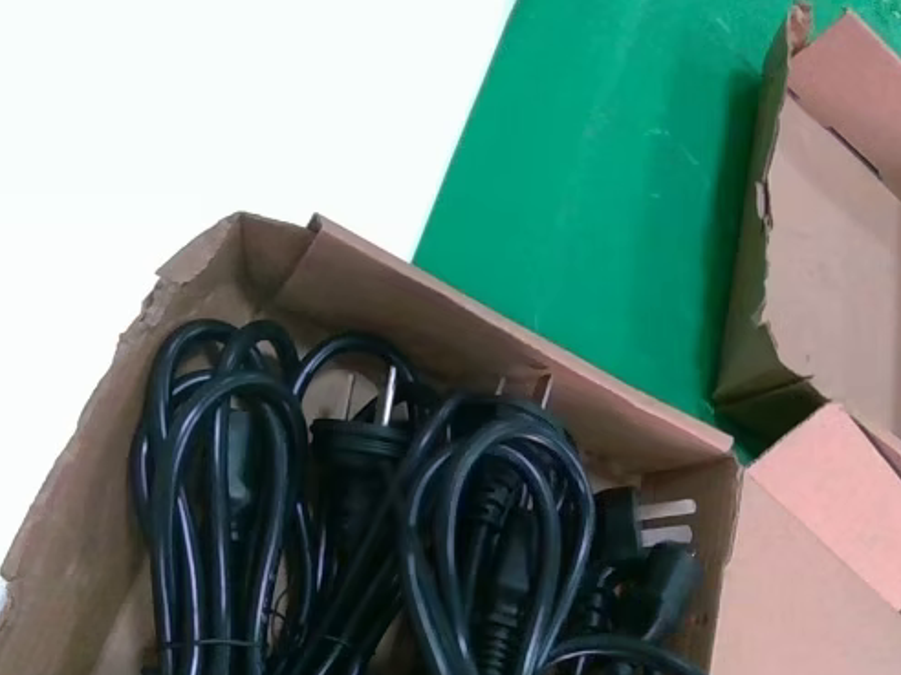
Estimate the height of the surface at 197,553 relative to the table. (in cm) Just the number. 3.5
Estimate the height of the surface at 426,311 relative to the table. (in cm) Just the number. 4.3
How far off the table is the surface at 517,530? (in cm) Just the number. 7.3
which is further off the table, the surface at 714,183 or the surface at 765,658 surface at 765,658
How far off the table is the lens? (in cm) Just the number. 24.3
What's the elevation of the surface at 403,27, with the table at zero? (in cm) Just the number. 0.0
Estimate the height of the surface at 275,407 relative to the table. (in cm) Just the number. 3.2
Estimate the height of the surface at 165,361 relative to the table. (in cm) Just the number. 3.1
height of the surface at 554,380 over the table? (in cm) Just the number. 4.7
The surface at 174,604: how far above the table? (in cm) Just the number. 3.4
